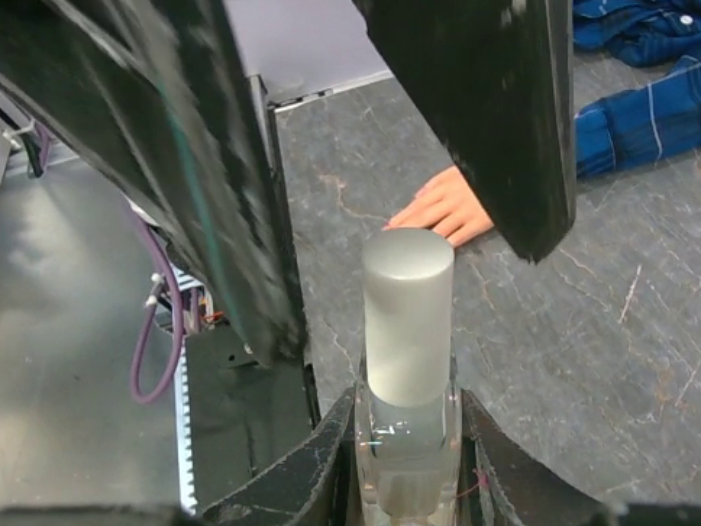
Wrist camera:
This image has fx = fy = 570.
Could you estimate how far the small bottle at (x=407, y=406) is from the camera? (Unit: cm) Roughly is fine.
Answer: 10 cm
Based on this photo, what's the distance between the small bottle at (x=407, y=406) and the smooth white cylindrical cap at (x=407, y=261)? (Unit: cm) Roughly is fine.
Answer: 3 cm
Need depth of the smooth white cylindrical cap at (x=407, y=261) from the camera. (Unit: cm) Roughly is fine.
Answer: 9 cm
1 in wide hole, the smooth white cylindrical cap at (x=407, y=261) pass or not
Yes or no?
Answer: yes
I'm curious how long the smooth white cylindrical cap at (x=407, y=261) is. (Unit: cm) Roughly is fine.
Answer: 3 cm
